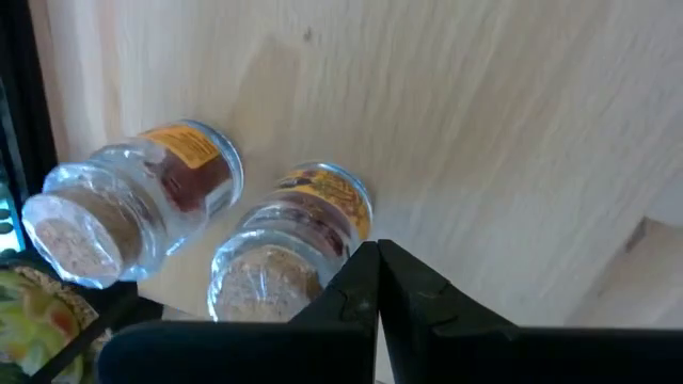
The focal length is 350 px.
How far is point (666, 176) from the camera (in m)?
0.107
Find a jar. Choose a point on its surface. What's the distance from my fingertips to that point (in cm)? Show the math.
Where the fingertips would meet: pixel (375, 255), depth: about 11.0 cm
Jar: pixel (126, 203), depth: about 9.9 cm
Forward = object depth - fingertip depth = 9.9 - 11.0 = -1.1 cm
Right of the fingertips: about -7.3 cm
Down from the fingertips: about -1.7 cm
Distance = sqrt(forward^2 + right^2 + down^2) = sqrt((-1.1)^2 + (-7.3)^2 + (-1.7)^2) = 7.6 cm
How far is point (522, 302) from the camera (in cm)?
13.8
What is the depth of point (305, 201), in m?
0.105
